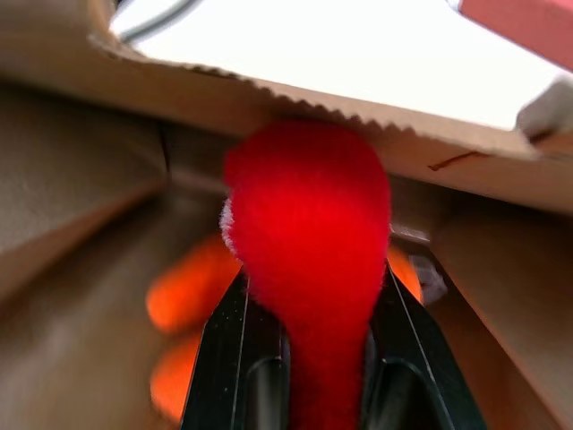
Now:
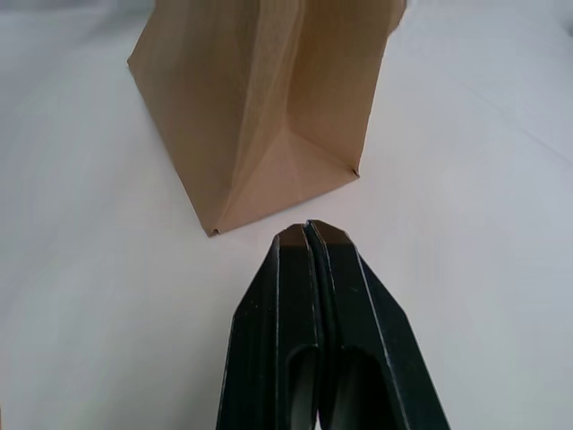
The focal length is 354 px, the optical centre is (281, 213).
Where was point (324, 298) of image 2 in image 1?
on the gripper
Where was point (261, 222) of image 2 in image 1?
out of view
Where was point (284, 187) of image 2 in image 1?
out of view
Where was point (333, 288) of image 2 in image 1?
on the gripper
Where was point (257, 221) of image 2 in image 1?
out of view
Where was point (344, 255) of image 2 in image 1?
on the gripper
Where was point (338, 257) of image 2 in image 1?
on the gripper
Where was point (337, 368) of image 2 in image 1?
on the gripper
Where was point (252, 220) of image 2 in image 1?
out of view
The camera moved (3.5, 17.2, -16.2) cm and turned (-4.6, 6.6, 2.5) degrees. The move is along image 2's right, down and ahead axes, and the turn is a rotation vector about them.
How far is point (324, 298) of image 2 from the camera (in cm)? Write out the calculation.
Match in image 1: it moves with the camera, so can't triangulate
Depth ≈ 6.3 cm
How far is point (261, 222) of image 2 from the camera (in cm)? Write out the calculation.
Match in image 1: out of view, so can't triangulate
Depth ≈ 17.9 cm
